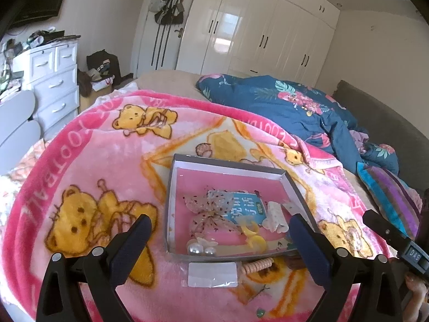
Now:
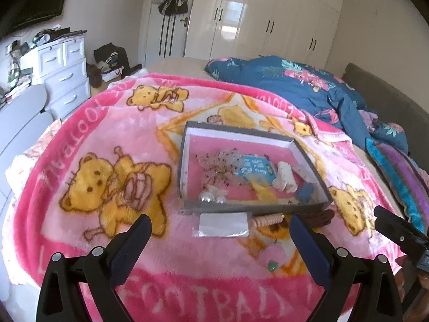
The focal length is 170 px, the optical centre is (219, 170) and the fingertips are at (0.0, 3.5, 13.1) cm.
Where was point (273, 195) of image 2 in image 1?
[263, 240]
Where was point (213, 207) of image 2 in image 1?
[202, 257]
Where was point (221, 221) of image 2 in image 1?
[210, 270]
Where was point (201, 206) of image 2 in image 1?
[190, 257]
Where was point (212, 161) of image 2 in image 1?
[201, 205]
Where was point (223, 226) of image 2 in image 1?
[212, 276]
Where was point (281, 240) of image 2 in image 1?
[270, 284]
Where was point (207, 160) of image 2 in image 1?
[196, 204]
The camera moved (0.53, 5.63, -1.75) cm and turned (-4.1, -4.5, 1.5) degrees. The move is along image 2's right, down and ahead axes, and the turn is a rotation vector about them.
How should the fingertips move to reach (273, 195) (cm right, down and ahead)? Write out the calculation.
In image 1: (263, 240)
Lens distortion: too large to triangulate
Depth ≈ 29.8 cm
Right of the camera ≈ 9.9 cm
Down from the camera ≈ 4.7 cm
From the fingertips = (right, down, depth) − fingertips = (9.9, 4.7, 29.8) − (0.0, 3.5, 13.1) = (9.9, 1.2, 16.7) cm
Between the fingers? no
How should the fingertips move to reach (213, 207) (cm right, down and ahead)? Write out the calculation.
In image 1: (202, 257)
Lens distortion: too large to triangulate
Depth ≈ 24.3 cm
Right of the camera = (x − centre x) × depth ÷ focal length = (213 − 219) × 24.3 ÷ 170 = -0.9 cm
Down from the camera = (y − centre y) × depth ÷ focal length = (207 − 170) × 24.3 ÷ 170 = 5.3 cm
From the fingertips = (right, down, depth) − fingertips = (-0.9, 5.3, 24.3) − (0.0, 3.5, 13.1) = (-0.9, 1.8, 11.2) cm
Between the fingers? no
